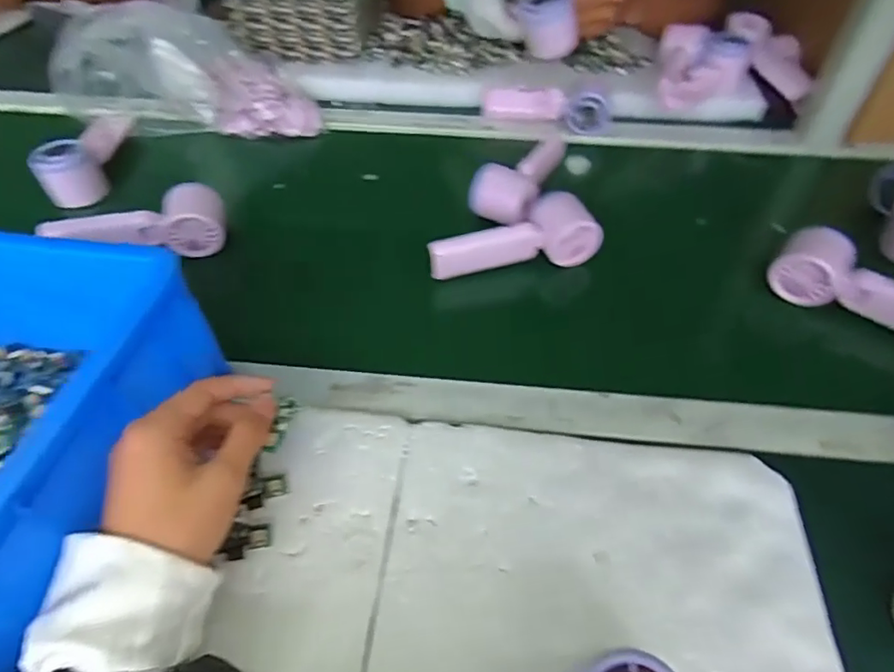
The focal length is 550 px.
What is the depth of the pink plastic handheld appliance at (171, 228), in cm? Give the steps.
Edges: (39, 224), (220, 250)
Physical span ≈ 18.0 cm
Span in the image = √((220 - 39)² + (250 - 224)²) = 183 px
Distance = focal length · physical span / span in the image = 550 · 18.0 / 183 = 54.1 cm
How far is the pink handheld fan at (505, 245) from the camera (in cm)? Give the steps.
Edges: (427, 245), (600, 227)
Physical span ≈ 17.3 cm
Span in the image = √((600 - 427)² + (245 - 227)²) = 174 px
Distance = focal length · physical span / span in the image = 550 · 17.3 / 174 = 54.7 cm
